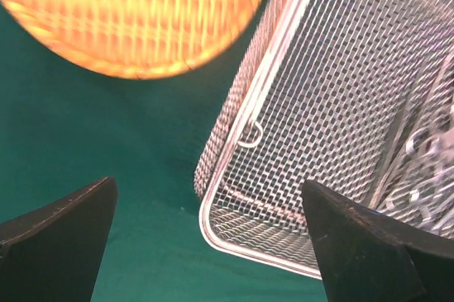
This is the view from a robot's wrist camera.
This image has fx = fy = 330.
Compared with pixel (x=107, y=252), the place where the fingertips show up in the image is higher.
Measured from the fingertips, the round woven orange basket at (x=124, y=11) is 13.3 centimetres away.
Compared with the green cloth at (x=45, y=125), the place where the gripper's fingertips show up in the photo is lower.
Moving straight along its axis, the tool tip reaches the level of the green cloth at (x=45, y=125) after 7.1 centimetres.
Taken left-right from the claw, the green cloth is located 11.3 centimetres left.
